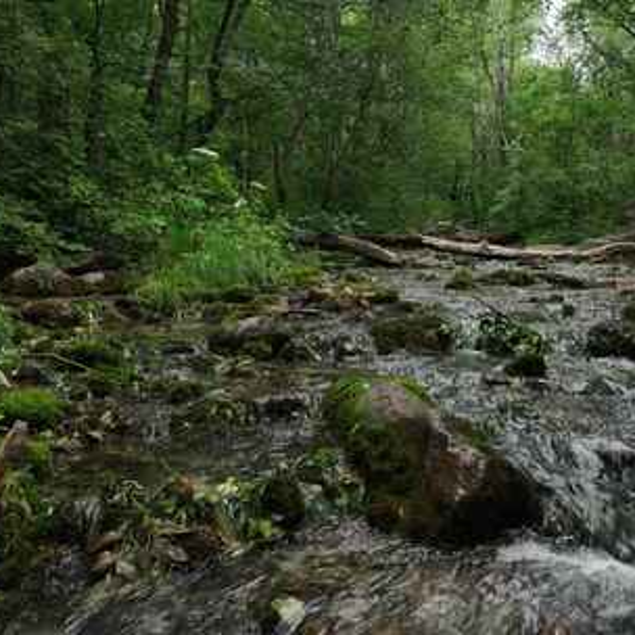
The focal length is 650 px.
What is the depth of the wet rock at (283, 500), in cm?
317.2
